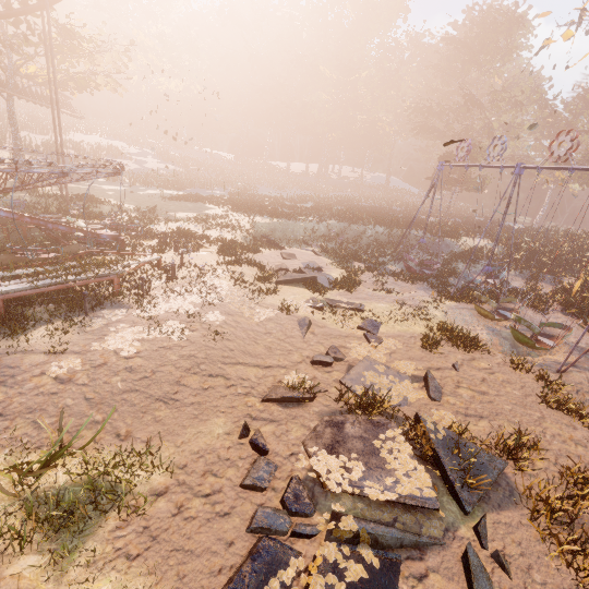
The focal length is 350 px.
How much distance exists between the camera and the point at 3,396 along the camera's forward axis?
670 cm

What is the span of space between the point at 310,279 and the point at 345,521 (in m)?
11.3

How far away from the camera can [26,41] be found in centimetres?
2345

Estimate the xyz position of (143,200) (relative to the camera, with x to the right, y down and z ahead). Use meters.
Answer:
(-12.64, -7.86, 29.14)

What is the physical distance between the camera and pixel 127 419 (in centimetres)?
684

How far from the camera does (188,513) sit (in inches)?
206

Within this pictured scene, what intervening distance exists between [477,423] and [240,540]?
587 centimetres

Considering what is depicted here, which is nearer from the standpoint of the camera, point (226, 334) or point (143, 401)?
point (143, 401)

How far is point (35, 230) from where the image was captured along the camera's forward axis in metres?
17.9

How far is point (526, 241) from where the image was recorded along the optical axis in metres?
27.7

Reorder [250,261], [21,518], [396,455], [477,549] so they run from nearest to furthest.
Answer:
[21,518], [477,549], [396,455], [250,261]

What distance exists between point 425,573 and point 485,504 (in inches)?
74.8

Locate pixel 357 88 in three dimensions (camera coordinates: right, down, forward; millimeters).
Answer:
(11498, -37774, 64370)

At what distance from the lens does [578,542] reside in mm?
5537

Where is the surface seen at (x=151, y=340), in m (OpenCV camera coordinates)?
(-3.77, 1.22, 9.15)

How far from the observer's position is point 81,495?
5.29 metres

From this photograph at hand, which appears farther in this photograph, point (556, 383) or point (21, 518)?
point (556, 383)

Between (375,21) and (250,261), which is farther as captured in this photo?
(375,21)

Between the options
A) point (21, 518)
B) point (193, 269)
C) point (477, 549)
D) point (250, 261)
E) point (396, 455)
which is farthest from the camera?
point (250, 261)

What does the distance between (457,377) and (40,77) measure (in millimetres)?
40536

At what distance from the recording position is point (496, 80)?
65.3m

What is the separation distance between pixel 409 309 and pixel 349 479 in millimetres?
9874

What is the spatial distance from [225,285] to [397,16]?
7444 centimetres
